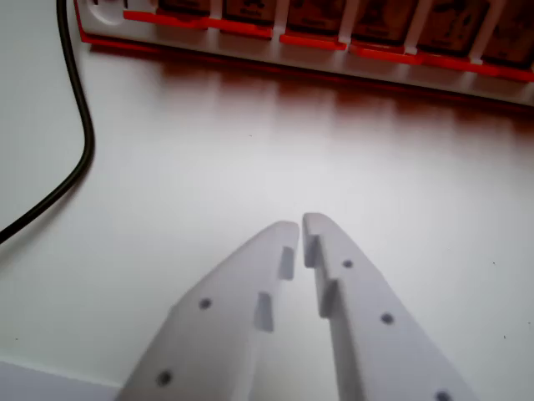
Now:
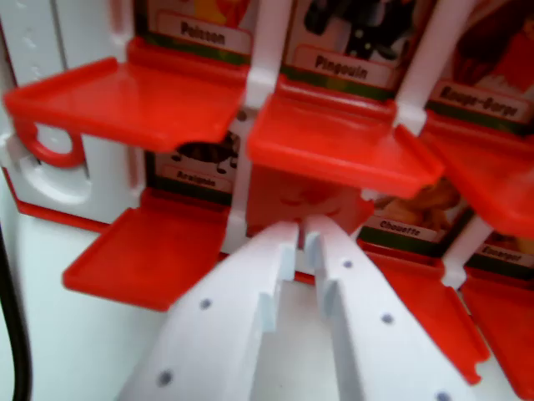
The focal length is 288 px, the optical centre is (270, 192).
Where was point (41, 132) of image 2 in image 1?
out of view
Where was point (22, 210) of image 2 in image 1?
[83, 38]
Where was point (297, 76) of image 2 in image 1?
out of view
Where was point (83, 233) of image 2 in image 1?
[121, 59]
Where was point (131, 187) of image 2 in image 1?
[151, 5]
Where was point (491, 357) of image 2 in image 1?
[387, 118]
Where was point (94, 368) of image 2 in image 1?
[136, 134]
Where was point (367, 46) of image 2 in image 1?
out of view
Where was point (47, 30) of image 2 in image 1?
out of view
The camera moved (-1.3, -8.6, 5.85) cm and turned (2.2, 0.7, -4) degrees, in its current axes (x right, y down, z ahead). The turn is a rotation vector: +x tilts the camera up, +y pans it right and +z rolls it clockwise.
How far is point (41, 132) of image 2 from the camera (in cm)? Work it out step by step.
In image 1: out of view, so can't triangulate
Depth ~ 7.6 cm
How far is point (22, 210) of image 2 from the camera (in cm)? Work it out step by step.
In image 1: (83, 38)
Lens distortion: small
Without the rotation = (83, 38) rotated by (-2.2, -0.7, 4) degrees = (93, 38)
Shift in y = 38 - 210 = -172 px
Pixels from centre = 38 - 192 = -154 px
Depth = (focal length * move down - pixels from centre * move ahead) / shift = (288 * (-8.6) - (-154) * 5.85) / (-172) = (-2476.8 - (-900.9)) / (-172) = -1575.9 / (-172) = 9.2 cm
